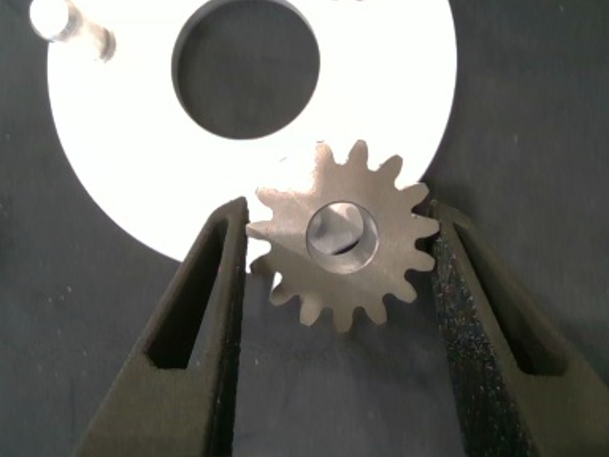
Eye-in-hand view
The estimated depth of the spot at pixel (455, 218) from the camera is 0.111 m.
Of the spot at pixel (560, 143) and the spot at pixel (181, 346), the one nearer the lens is the spot at pixel (181, 346).
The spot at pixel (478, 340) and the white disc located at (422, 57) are 0.110 m apart.
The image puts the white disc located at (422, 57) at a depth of 0.169 m.
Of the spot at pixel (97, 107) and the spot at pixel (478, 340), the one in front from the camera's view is the spot at pixel (478, 340).
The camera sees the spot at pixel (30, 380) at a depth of 0.185 m.
